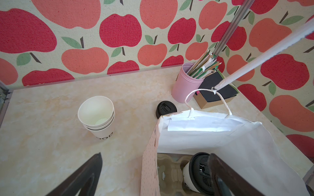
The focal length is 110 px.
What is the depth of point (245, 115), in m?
0.59
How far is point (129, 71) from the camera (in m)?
0.64
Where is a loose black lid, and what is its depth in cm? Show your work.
Position in the image: (165, 108)
Edge pixels: (155, 111), (174, 104)
Span in the image = sqrt((174 - 155)^2 + (111 - 104)^2) = 20 px
Real span: about 8.6 cm
Depth = focal length * real span / span in the image = 110 * 8.6 / 20 = 47.3 cm
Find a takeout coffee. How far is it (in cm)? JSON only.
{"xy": [190, 175], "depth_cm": 27.7}
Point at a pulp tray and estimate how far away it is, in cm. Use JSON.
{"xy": [169, 169], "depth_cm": 34.7}
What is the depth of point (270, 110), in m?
0.64
